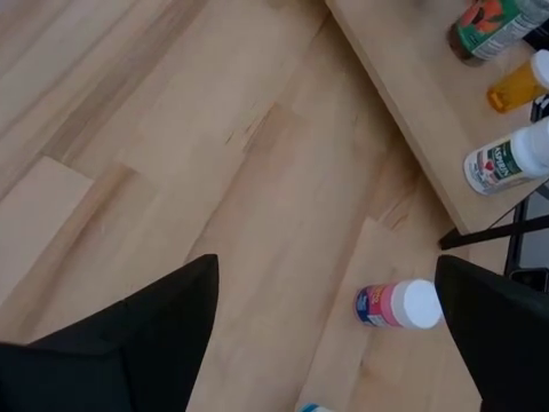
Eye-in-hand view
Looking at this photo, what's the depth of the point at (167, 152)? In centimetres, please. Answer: 33.1 cm.
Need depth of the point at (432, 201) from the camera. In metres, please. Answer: 0.419 m.
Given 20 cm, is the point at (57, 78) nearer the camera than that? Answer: No.
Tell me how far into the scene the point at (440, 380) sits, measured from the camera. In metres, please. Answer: 0.361 m.
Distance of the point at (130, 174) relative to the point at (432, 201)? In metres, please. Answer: 0.321 m.
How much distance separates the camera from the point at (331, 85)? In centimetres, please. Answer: 41.5 cm.
